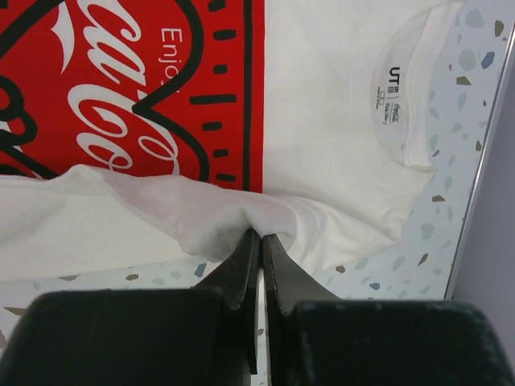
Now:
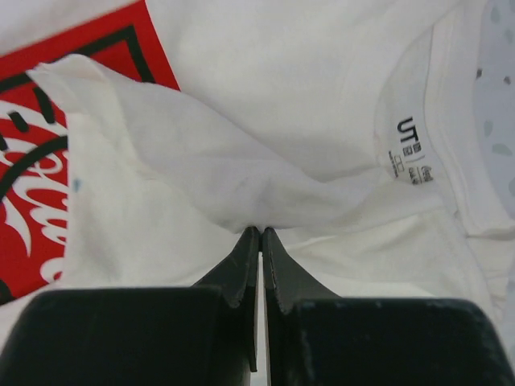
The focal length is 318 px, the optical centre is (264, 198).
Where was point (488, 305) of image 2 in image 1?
[408, 209]
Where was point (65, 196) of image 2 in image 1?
[126, 26]
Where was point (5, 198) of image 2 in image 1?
[62, 2]
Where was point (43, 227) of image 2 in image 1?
[92, 48]
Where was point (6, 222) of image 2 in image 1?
[53, 28]
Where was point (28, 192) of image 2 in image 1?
[90, 7]
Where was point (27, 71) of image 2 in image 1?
out of view
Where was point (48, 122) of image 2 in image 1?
out of view
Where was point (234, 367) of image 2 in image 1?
on the gripper
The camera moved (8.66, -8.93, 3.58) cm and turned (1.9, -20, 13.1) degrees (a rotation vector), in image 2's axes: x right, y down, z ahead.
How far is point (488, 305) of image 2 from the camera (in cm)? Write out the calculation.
In image 1: (408, 209)
Lens distortion: small
Without the rotation = (408, 209) rotated by (-1.9, 20, -13.1) degrees = (573, 167)
Parallax in y = 167 - 305 = -138 px
Pixels from centre = 167 - 198 = -31 px
Depth = (focal length * move down - pixels from centre * move ahead) / parallax = (318 * (-8.93) - (-31) * 3.58) / (-138) = (-2839.74 - (-110.98)) / (-138) = -2728.76 / (-138) = 19.8 cm
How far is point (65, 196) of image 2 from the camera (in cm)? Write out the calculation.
In image 1: (126, 26)
Lens distortion: small
Without the rotation = (126, 26) rotated by (-1.9, 20, -13.1) degrees = (216, 75)
Parallax in x = 216 - 65 = 151 px
Pixels from centre = 216 - 264 = -48 px
Depth = (focal length * move right - pixels from centre * move ahead) / parallax = (318 * 8.66 - (-48) * 3.58) / 151 = (2753.88 - (-171.84)) / 151 = 2925.72 / 151 = 19.4 cm
